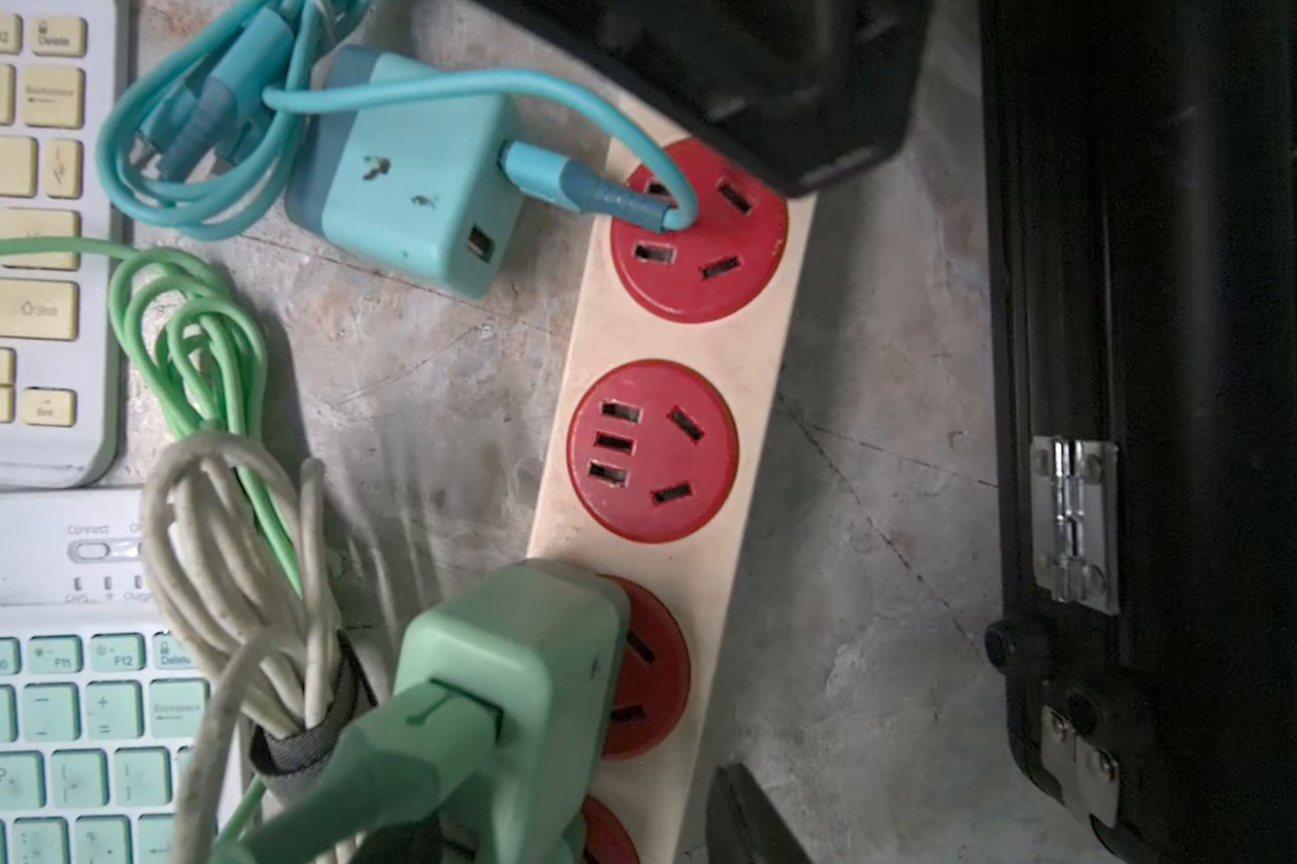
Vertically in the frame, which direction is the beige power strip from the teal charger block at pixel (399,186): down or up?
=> Down
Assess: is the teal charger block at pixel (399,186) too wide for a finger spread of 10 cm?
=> No
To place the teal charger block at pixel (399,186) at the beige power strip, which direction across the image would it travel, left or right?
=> Right
